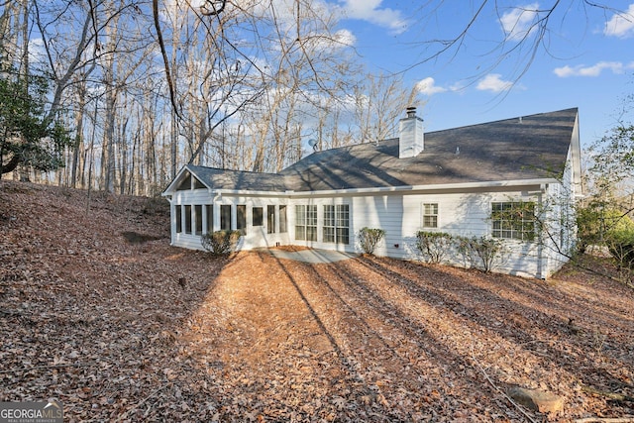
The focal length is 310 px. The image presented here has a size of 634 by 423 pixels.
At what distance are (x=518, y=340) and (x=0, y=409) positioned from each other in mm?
6081

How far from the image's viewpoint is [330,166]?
47.0 ft

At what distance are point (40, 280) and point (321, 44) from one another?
20.7ft

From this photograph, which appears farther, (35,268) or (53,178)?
(53,178)

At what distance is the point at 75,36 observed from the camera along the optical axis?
693 centimetres

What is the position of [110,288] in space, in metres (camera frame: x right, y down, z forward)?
(-4.04, 1.51, 6.07)

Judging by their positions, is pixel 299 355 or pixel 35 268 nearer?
pixel 299 355

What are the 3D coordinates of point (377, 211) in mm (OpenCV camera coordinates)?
(2165, 0, 11016)

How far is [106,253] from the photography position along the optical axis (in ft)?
28.8

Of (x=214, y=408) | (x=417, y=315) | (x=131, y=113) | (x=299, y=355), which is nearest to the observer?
(x=214, y=408)

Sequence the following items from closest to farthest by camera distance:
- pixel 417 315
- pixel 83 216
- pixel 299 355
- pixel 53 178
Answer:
pixel 299 355, pixel 417 315, pixel 83 216, pixel 53 178

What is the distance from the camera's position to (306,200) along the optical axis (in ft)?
42.4

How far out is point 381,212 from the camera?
10.9 m

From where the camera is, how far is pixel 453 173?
9539mm

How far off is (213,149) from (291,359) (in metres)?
3.97

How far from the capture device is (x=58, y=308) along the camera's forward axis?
473 centimetres

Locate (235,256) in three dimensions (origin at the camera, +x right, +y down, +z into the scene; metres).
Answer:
(-2.79, 1.52, 10.60)

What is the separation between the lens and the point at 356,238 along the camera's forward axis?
11570mm

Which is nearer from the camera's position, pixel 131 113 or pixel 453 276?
pixel 453 276

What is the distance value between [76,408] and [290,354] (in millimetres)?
2417

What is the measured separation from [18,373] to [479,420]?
452 cm

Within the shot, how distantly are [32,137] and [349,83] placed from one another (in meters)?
7.82

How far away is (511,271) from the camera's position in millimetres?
8477
